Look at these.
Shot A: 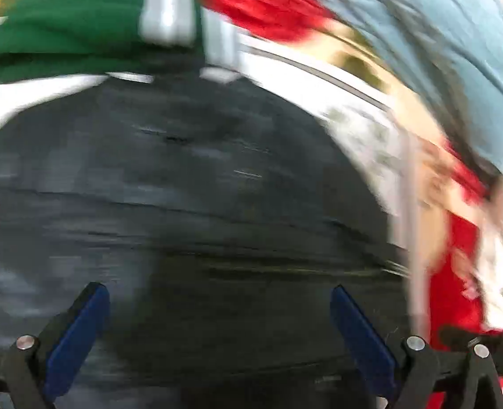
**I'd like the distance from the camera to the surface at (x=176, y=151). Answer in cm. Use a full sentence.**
From the viewpoint of this photo, the surface at (x=176, y=151) is 27.2 cm away.

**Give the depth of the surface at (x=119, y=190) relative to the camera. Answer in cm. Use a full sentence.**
The picture puts the surface at (x=119, y=190) at a depth of 24.1 cm.

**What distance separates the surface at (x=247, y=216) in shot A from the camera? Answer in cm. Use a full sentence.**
The camera is separated from the surface at (x=247, y=216) in shot A by 27.5 cm.

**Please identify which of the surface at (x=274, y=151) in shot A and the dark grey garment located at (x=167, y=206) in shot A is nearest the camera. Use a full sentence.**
The nearer to the camera, of the surface at (x=274, y=151) in shot A and the dark grey garment located at (x=167, y=206) in shot A, is the dark grey garment located at (x=167, y=206) in shot A.

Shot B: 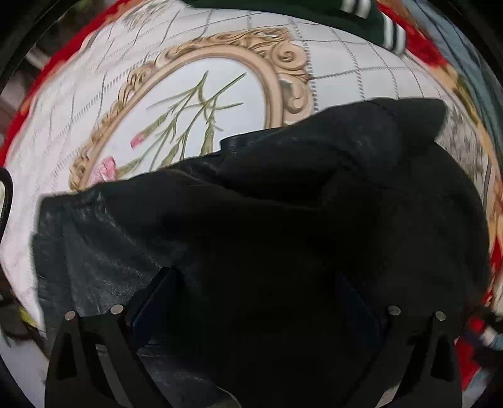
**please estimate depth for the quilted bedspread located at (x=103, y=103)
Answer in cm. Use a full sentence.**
In camera coordinates, the quilted bedspread located at (x=103, y=103) has a depth of 20.0 cm.

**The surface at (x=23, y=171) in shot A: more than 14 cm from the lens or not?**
Yes

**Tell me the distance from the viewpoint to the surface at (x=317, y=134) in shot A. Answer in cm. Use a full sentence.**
The distance between the camera and the surface at (x=317, y=134) in shot A comes out to 34.9 cm.

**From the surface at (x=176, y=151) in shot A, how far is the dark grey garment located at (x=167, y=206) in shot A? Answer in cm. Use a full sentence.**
The distance of the surface at (x=176, y=151) in shot A from the dark grey garment located at (x=167, y=206) in shot A is about 6.0 cm.

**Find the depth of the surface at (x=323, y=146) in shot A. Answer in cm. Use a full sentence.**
Seen from the camera, the surface at (x=323, y=146) in shot A lies at a depth of 34.6 cm.

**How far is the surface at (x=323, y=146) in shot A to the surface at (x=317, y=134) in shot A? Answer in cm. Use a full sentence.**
A string stretched from the surface at (x=323, y=146) in shot A to the surface at (x=317, y=134) in shot A would measure 1.9 cm.

